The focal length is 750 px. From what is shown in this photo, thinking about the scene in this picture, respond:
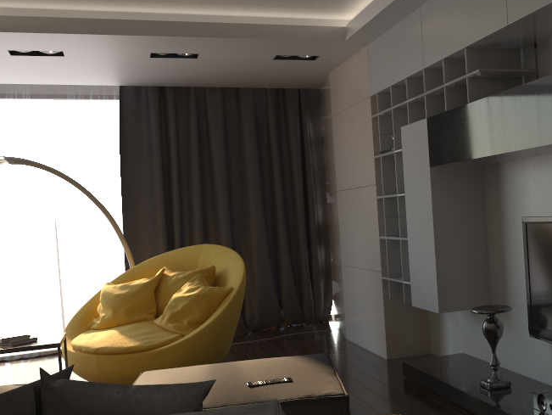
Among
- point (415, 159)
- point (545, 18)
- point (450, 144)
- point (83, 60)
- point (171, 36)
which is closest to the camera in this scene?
point (545, 18)

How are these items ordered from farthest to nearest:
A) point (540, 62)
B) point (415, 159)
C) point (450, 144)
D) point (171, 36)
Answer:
point (171, 36)
point (415, 159)
point (450, 144)
point (540, 62)

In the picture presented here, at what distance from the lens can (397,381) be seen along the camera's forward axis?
5102mm

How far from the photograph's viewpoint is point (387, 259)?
5.72 metres

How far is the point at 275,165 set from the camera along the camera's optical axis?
7879 mm

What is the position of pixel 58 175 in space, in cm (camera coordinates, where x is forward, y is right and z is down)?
(643, -170, -25)

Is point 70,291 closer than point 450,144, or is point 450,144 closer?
point 450,144

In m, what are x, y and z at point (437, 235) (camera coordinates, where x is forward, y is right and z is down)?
(4.78, 1.04, 0.18)

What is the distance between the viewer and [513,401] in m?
3.88

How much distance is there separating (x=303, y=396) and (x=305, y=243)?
15.2 feet

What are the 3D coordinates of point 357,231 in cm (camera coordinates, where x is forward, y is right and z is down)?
(646, 70, 21)

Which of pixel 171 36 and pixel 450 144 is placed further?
pixel 171 36

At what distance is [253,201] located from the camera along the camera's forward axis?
782cm

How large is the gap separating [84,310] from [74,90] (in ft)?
8.18

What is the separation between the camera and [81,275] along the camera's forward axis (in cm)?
776

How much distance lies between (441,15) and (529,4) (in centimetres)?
106

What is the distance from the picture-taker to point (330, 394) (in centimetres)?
337

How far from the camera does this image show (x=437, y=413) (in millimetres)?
4203

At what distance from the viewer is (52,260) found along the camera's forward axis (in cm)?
767

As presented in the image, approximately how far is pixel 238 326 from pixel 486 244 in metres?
3.65

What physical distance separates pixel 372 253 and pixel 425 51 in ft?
6.33

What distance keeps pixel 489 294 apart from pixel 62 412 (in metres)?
3.32

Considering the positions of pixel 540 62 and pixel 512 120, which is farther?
pixel 540 62
